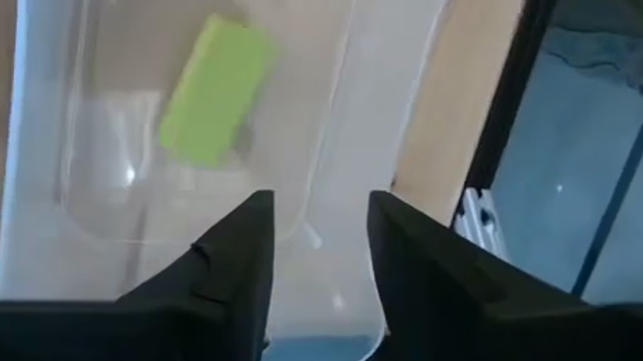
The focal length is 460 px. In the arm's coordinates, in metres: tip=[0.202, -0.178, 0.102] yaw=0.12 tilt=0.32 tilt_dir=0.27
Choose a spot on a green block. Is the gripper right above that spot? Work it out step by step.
Green block: at (215, 89)
Spot straight below the gripper: (233, 107)
Error right in the picture ≈ -0.007 m
Error up in the picture ≈ 0.010 m
Picture right, in the arm's axes = (cos(yaw), sin(yaw)) = (cos(0.12), sin(0.12)) = (0.993, 0.120)
Picture up, in the arm's axes = (-sin(yaw), cos(yaw)) = (-0.120, 0.993)
Move = error right · picture right + error up · picture up = -0.007 · (0.993, 0.120) + 0.010 · (-0.120, 0.993) = (-0.008, 0.009) m
New position = tip + move = (0.202, -0.178) + (-0.008, 0.009) = (0.194, -0.169) m
Length of the move = √((-0.008)² + 0.009²) = 0.012 m
Lined up (within 0.02 m)? 0.012 < 0.02, so yes
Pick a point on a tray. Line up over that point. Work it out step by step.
Tray: at (47, 89)
Spot straight below the gripper: (233, 107)
Error right in the picture ≈ -0.077 m
Error up in the picture ≈ 0.015 m
Picture right, in the arm's axes = (cos(yaw), sin(yaw)) = (cos(0.12), sin(0.12)) = (0.993, 0.120)
Picture up, in the arm's axes = (-sin(yaw), cos(yaw)) = (-0.120, 0.993)
Move = error right · picture right + error up · picture up = -0.077 · (0.993, 0.120) + 0.015 · (-0.120, 0.993) = (-0.078, 0.006) m
New position = tip + move = (0.202, -0.178) + (-0.078, 0.006) = (0.124, -0.172) m
Length of the move = √((-0.078)² + 0.006²) = 0.078 m
Lined up before the move (within 0.02 m)? 0.078 ≥ 0.02, so no
